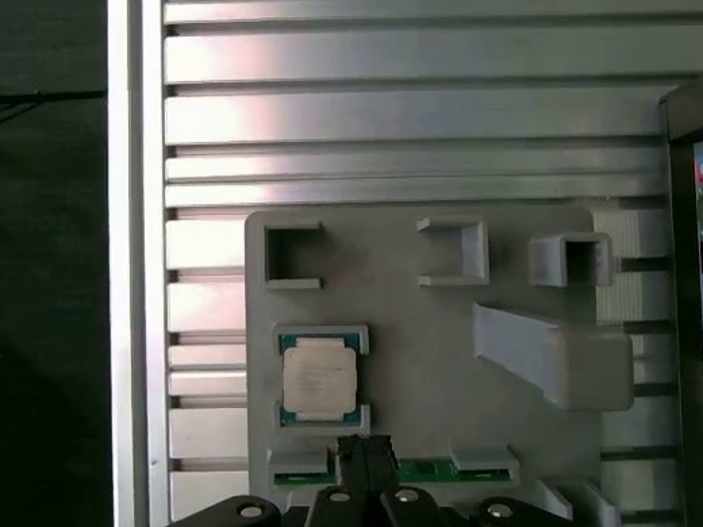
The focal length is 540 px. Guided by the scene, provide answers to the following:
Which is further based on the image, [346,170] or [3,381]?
[3,381]

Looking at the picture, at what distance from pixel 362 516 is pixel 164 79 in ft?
1.024

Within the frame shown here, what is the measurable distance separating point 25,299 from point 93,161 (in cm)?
34.3

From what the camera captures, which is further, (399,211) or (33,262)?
(33,262)

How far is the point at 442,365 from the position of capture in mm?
336

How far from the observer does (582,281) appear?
0.322m

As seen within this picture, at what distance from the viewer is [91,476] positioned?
3.809 ft

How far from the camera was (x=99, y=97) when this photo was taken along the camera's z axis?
46.23 inches

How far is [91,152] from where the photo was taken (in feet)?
3.854

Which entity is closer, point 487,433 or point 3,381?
point 487,433

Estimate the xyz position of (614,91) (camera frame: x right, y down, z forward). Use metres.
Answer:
(0.169, -0.111, 0.346)

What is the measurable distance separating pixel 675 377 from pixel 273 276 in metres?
0.260

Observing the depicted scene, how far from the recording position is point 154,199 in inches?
13.27

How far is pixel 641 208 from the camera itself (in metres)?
0.348

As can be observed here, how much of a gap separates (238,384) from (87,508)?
3.528ft

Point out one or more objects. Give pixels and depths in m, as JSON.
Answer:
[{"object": "grey fixture", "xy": [441, 377], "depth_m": 0.336}, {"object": "cpu", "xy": [319, 377], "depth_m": 0.318}]

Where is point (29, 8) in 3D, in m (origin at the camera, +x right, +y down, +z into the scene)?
(-0.744, -0.588, 1.179)

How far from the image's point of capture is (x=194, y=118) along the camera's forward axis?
33.8 cm
